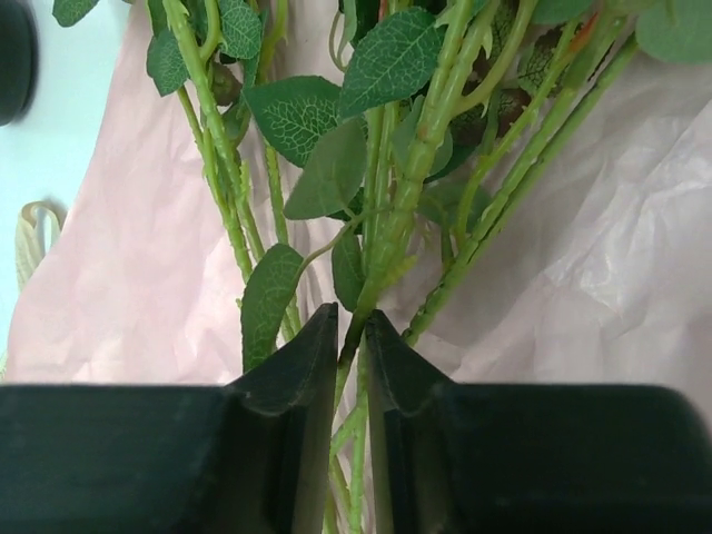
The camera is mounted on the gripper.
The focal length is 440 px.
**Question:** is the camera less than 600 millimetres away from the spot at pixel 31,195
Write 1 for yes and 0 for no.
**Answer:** 1

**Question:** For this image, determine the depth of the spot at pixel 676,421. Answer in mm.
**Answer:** 33

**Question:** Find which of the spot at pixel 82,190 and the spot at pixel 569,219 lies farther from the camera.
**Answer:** spot at pixel 82,190

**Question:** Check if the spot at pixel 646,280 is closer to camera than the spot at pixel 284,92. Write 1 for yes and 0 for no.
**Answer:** 1

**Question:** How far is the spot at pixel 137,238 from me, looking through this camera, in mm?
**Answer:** 254

